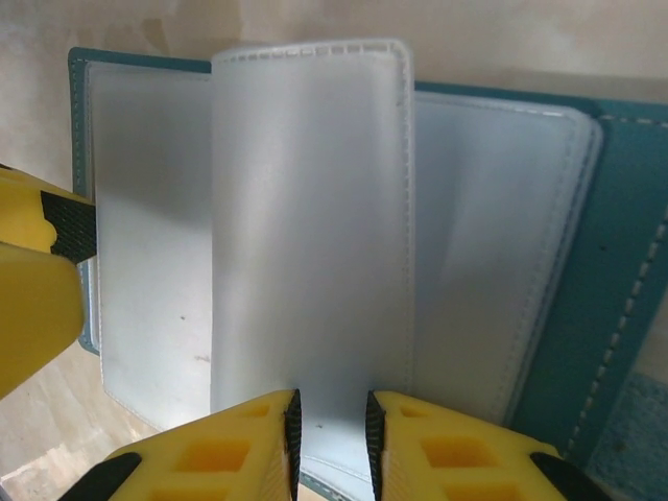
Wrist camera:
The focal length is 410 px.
Tell me the distance from the viewpoint to the cover at <616, 303>. Use cm. Number only.
Answer:
6.8
The cover at <616, 303> and the point at <164, 361>: distance? Use cm. Number only.
Answer:
11.9
At what distance from the camera does the point at <292, 253> appear? Use cm. Number only.
Answer:
9.0
